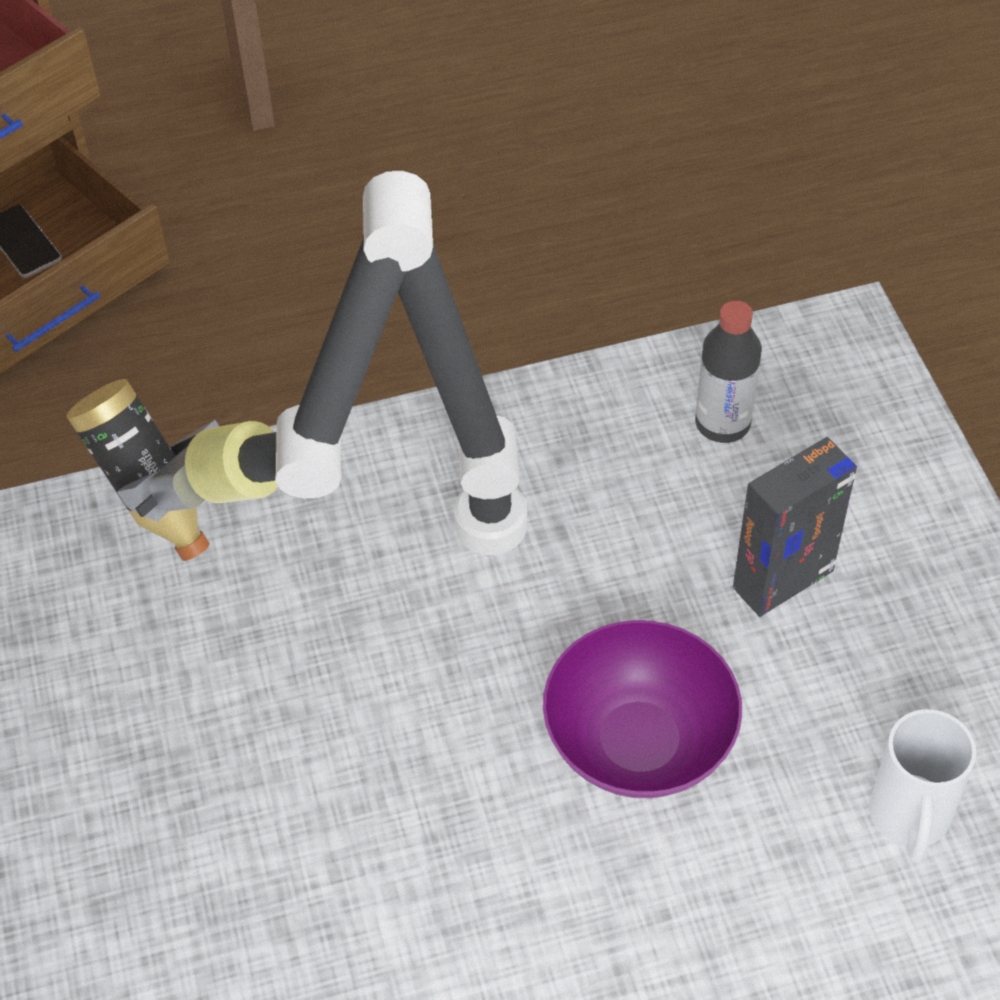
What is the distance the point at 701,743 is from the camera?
165.8cm

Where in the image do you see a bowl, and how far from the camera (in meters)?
(642,708), 1.690 meters

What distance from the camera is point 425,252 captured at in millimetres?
1457

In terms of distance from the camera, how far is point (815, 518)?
1665 mm

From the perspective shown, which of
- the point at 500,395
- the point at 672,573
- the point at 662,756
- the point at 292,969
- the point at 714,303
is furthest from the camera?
the point at 714,303

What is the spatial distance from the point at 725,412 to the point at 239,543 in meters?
0.485

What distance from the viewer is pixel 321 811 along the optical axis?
1.641 metres

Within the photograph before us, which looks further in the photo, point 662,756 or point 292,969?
point 662,756

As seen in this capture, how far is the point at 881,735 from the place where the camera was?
5.491 ft

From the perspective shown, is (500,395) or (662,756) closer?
(662,756)

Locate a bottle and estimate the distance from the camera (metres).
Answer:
(728, 376), 1.783 metres

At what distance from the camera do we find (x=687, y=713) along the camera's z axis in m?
1.682

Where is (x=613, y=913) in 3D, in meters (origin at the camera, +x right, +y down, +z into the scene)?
(0.095, 0.346, 1.581)

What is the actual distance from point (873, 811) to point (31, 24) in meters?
1.975

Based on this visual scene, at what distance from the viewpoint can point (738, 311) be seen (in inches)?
68.97

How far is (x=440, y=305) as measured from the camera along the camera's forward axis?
152.6 cm

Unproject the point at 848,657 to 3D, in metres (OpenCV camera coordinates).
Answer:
(0.318, 0.144, 1.721)

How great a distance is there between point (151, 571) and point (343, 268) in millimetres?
1437

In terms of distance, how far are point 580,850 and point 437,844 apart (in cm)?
12.3
